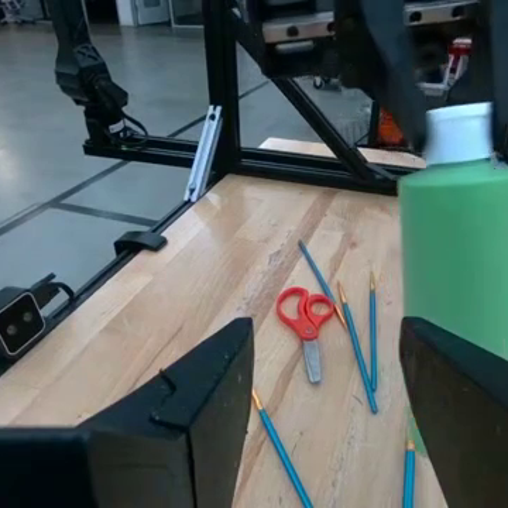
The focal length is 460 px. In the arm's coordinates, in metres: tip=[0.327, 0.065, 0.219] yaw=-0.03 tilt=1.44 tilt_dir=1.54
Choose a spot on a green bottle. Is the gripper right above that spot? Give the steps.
Green bottle: at (459, 196)
Spot straight below the gripper: below the picture
Error right in the picture ≈ 0.059 m
Error up in the picture ≈ 0.079 m
Picture right, in the arm's axes = (cos(yaw), sin(yaw)) = (cos(-0.03), sin(-0.03)) = (1.000, -0.030)
Picture up, in the arm's axes = (-sin(yaw), cos(yaw)) = (0.030, 1.000)
Move = error right × picture right + error up × picture up = 0.059 × (1.000, -0.030) + 0.079 × (0.030, 1.000) = (0.061, 0.077) m
New position = tip + move = (0.327, 0.065) + (0.061, 0.077) = (0.388, 0.142) m
Length of the move = √(0.061² + 0.077²) = 0.098 m
Lined up (within 0.02 m)? 0.098 ≥ 0.02, so no
